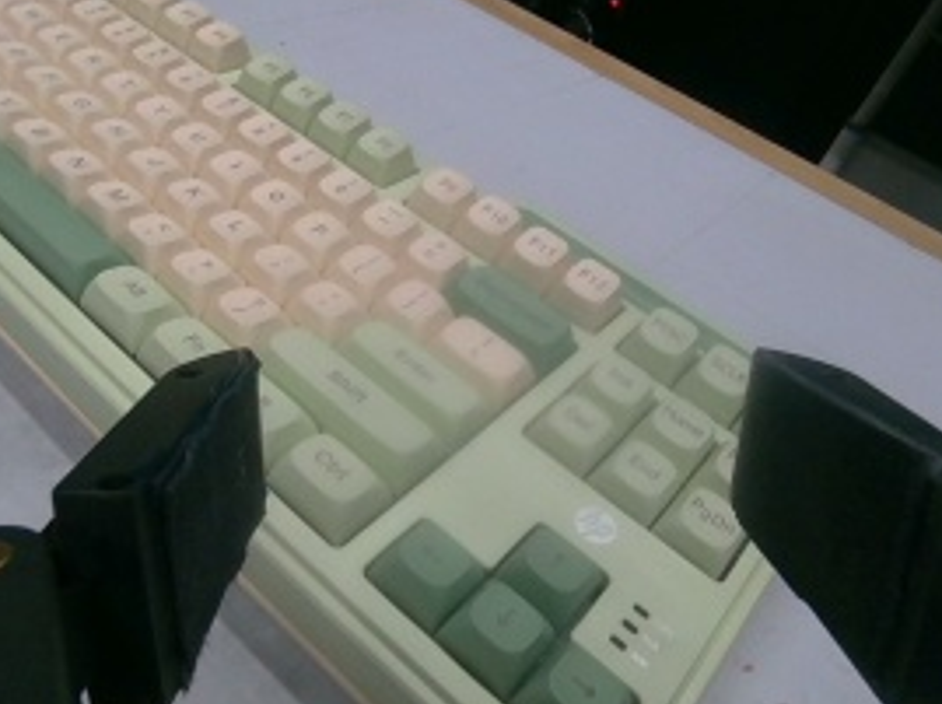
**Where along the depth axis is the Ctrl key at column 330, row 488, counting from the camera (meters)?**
0.160 m

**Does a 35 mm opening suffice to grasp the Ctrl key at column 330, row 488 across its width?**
Yes

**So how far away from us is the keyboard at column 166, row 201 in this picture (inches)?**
8.6 in

